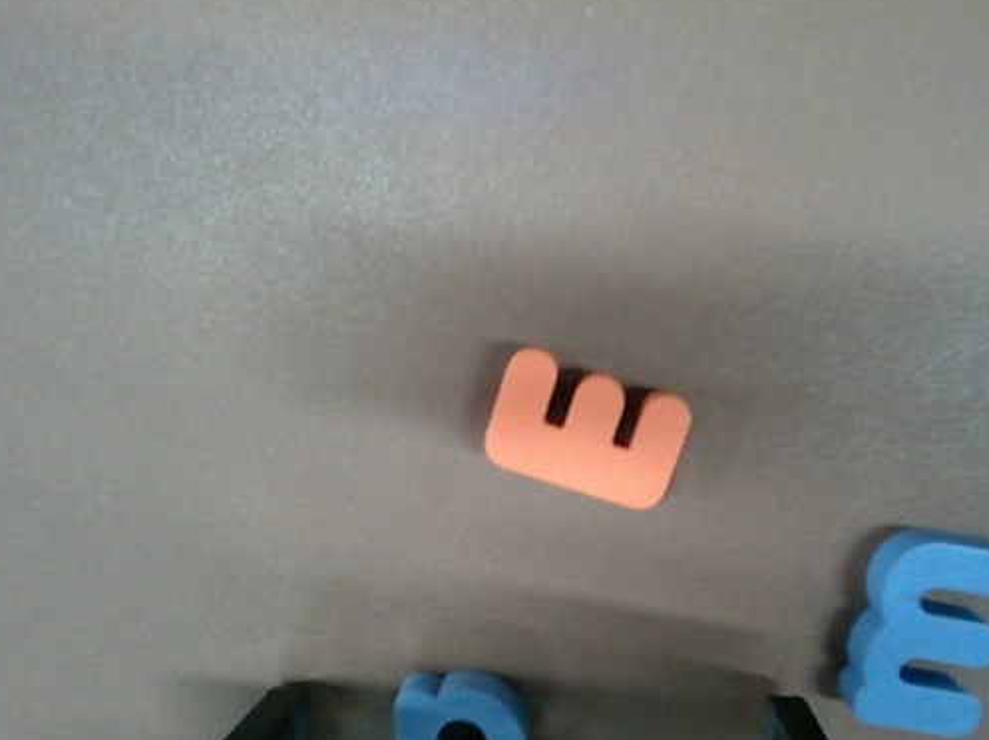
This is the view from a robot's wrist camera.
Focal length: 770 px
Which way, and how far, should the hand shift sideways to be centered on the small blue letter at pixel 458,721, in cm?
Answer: 1.4 cm to the left
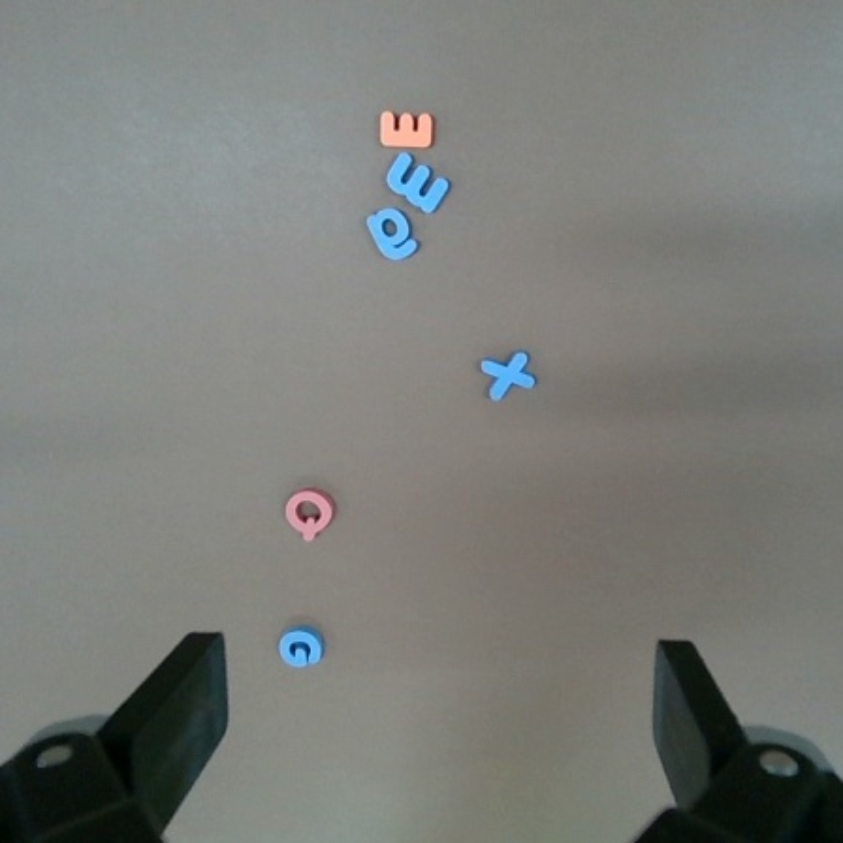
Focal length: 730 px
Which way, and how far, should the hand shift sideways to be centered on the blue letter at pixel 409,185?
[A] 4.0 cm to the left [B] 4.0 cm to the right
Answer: A
